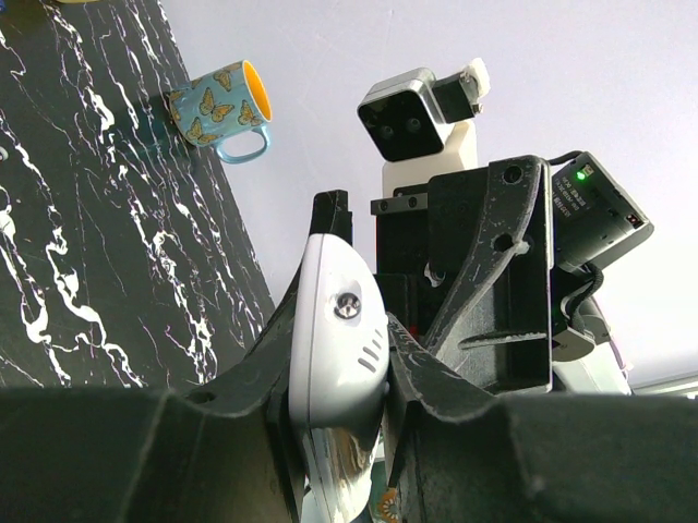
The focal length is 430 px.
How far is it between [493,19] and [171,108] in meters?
0.51

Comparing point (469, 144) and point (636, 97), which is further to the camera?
point (636, 97)

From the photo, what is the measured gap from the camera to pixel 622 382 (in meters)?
0.42

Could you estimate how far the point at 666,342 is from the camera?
2.514 feet

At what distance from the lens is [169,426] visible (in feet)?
0.13

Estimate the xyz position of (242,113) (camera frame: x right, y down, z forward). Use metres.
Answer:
(-0.143, -0.201, 0.560)

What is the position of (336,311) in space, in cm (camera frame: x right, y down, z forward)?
(-0.3, 0.9, 8.5)

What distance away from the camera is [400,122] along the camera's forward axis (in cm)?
23.1

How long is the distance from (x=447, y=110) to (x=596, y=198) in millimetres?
98

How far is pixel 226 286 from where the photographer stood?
0.58 meters

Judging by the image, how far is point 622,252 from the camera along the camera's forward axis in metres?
0.27

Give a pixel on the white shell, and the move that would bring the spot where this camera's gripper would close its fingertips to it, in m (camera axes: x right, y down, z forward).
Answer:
(336, 328), offset (-0.001, -0.007, -0.067)

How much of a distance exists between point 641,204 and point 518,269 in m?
0.68

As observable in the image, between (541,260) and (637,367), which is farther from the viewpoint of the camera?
(637,367)

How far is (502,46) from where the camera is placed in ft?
2.21

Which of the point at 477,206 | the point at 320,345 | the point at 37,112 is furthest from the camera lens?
the point at 37,112

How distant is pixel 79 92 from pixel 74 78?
0.01 m

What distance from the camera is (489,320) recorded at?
0.17 meters
